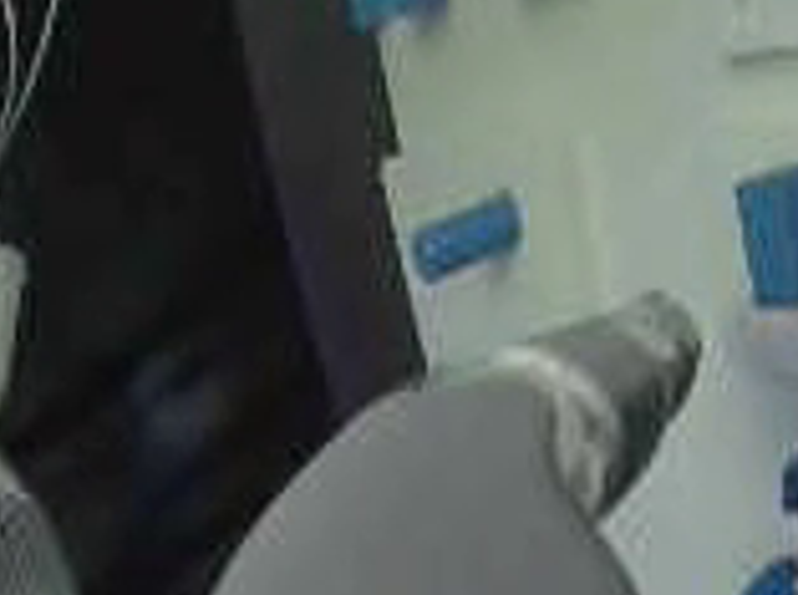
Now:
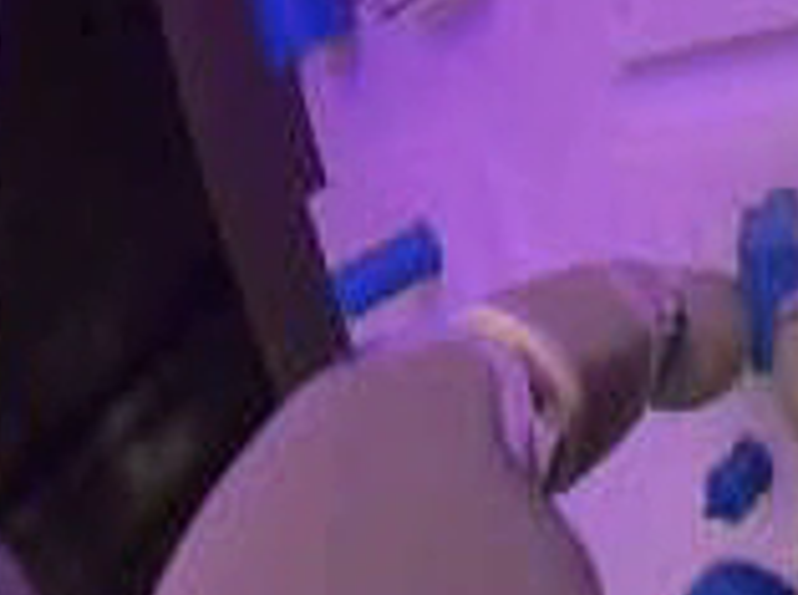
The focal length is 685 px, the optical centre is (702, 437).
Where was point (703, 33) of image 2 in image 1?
out of view
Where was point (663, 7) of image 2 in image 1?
[783, 4]
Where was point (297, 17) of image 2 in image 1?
out of view
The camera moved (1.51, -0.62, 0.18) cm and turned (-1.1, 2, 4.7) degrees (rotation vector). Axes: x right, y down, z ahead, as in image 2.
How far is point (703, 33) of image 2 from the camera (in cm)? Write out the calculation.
Match in image 1: out of view, so can't triangulate
Depth by eye ≈ 13.5 cm
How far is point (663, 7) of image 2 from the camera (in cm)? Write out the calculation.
Match in image 1: (783, 4)
Lens distortion: too large to triangulate
Depth by eye ≈ 13.8 cm
